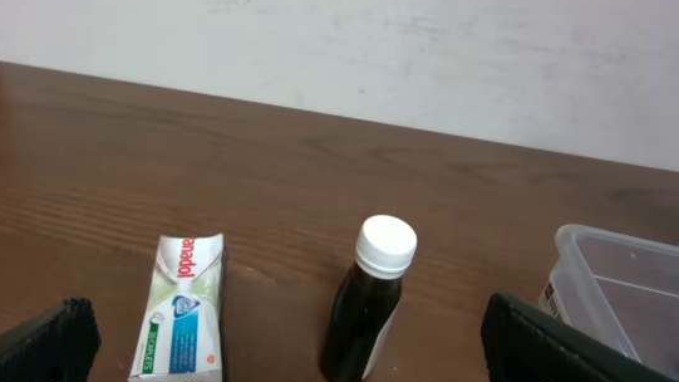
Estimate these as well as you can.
The white Panadol box at (178,352) should sit in the middle of the final image. Adding canvas is not allowed, only trimming: which side, right or left?
Right.

On which side of the white cap at (387,238), left or right as the camera sees it, should a brace go so it doesn't tip when the gripper pulls it sideways?
Left.

Which of the white cap at (387,238) or the dark bottle at (368,297) would a wiper moving upward from the image's bottom border reach sooner?
The dark bottle.

